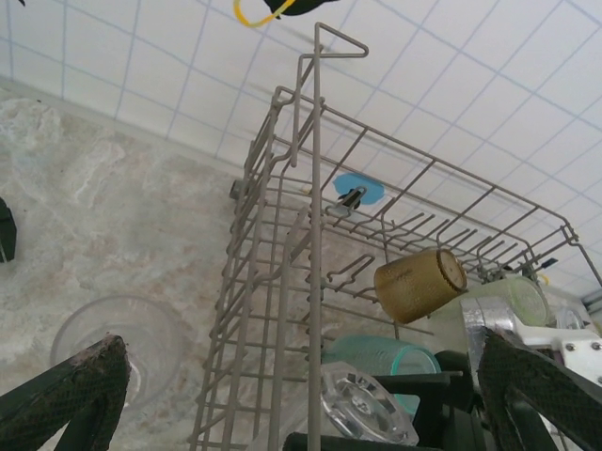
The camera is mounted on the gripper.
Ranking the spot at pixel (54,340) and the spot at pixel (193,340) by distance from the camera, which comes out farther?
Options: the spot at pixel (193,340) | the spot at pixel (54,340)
the spot at pixel (193,340)

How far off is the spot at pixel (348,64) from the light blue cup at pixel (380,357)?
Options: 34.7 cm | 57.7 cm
34.7 cm

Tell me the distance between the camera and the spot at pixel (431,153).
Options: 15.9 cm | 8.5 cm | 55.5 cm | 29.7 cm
55.5 cm

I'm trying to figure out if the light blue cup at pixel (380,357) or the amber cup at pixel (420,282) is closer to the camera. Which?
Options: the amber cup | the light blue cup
the light blue cup

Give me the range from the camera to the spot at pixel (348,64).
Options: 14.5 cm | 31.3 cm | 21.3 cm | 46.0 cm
46.0 cm

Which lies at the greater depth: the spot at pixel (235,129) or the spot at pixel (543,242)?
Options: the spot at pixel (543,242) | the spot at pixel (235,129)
the spot at pixel (543,242)

